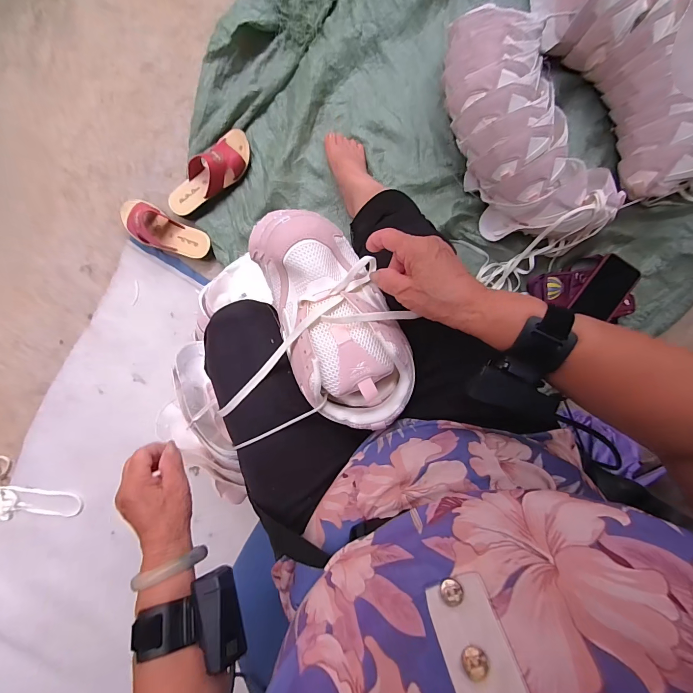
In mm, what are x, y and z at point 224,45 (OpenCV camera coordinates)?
(-252, -622, 691)

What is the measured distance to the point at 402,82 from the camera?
73.2 cm

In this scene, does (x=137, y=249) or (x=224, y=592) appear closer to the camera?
(x=224, y=592)

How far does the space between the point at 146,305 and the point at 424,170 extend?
69.8cm

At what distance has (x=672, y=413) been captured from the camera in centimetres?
23.2

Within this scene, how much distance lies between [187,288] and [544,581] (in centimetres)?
81.2

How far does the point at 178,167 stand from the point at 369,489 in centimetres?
81.4

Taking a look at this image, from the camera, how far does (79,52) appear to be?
30.27 inches

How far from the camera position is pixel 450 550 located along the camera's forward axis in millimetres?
212

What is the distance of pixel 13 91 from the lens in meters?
0.773

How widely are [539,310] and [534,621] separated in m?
0.194

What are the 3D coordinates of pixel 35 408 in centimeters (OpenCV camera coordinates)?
(-76.7, 15.2, 81.9)

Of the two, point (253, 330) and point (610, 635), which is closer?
point (610, 635)

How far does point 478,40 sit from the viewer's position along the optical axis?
0.586 meters

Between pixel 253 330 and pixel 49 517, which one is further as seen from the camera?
pixel 49 517

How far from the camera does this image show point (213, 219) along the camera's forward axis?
76.2cm

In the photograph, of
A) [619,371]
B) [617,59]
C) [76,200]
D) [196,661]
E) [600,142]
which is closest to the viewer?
[619,371]

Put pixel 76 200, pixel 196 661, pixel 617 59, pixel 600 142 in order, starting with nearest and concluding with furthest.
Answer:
pixel 196 661 → pixel 617 59 → pixel 600 142 → pixel 76 200

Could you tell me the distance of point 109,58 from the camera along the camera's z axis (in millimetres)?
768

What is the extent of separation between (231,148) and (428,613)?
2.734 feet

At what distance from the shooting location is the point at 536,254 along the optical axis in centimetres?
69.2

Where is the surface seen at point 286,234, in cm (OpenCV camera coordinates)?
(-6.4, -11.8, 35.4)
